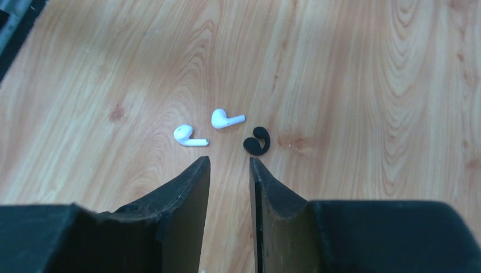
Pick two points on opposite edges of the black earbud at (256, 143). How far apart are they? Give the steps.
True span ≈ 2.6 cm
Endpoints: (249, 152), (267, 132)
Span in pixels = √((267 − 249)² + (152 − 132)²) = 27 px
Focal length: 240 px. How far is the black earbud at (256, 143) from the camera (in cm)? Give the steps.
Distance from the camera = focal length × true span / span in pixels = 240 × 2.6 / 27 = 23.1 cm
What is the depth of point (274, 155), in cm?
22.9
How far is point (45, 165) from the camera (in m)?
0.22
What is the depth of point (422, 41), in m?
0.26
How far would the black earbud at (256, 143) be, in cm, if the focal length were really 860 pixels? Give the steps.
Distance from the camera = focal length × true span / span in pixels = 860 × 2.6 / 27 = 82.8 cm
